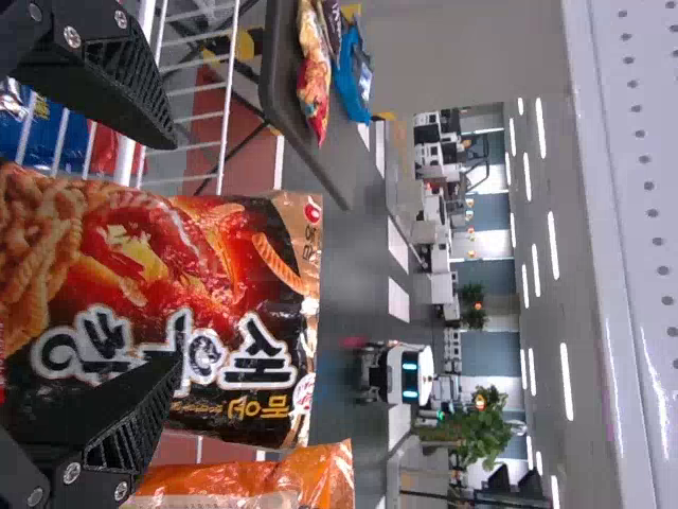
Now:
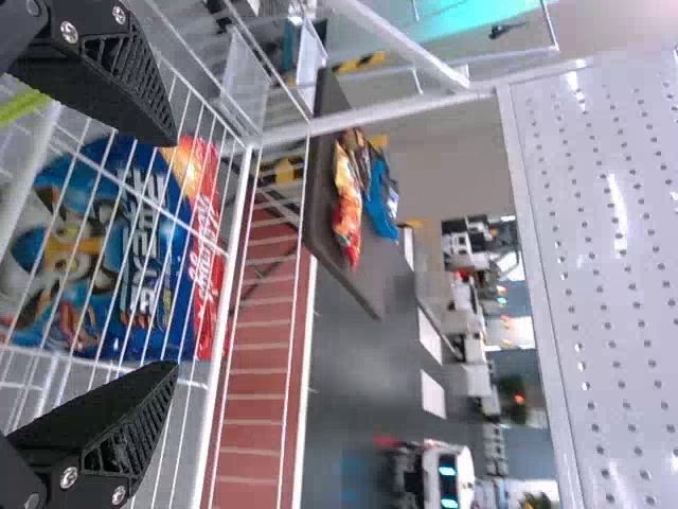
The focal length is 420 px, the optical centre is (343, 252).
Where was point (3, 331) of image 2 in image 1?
out of view
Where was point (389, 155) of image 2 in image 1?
[363, 26]
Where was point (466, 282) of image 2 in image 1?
[436, 193]
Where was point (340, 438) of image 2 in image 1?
hidden
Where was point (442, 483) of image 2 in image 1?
[404, 376]
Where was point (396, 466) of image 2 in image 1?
[362, 363]
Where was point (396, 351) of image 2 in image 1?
[364, 257]
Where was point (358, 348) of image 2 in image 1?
[326, 252]
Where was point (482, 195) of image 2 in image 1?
[462, 83]
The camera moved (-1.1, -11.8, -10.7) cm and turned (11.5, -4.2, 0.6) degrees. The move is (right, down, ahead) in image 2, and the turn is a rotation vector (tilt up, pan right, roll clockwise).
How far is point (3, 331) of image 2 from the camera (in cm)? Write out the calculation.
Match in image 1: out of view, so can't triangulate
Depth ≈ 44.6 cm
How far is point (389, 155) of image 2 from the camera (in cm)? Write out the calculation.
Match in image 1: (363, 26)
Lens distortion: small
Corrected for the turn = (363, 26) rotated by (-11.5, 4.2, -0.6) degrees = (389, 124)
Shift in y = 124 − 155 = -31 px
Pixels from centre = 124 − 252 = -128 px
Depth = (focal length × move down − pixels from centre × move ahead) / shift = (420 × (-11.8) − (-128) × (-10.7)) / (-31) = (-4956 − 1369.6) / (-31) = -6325.6 / (-31) = 204.1 cm
